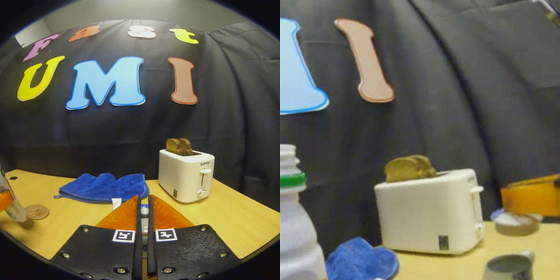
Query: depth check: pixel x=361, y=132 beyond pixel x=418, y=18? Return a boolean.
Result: false
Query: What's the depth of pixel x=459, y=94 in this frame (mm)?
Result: 570 mm
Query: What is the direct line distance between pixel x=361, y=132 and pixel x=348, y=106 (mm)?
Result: 52 mm
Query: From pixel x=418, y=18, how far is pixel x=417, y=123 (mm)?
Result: 279 mm
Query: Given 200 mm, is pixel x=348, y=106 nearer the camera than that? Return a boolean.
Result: false
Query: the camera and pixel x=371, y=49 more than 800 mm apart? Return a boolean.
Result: false
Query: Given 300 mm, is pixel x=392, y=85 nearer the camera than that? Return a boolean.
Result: false
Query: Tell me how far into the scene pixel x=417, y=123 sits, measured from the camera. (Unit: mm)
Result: 513 mm
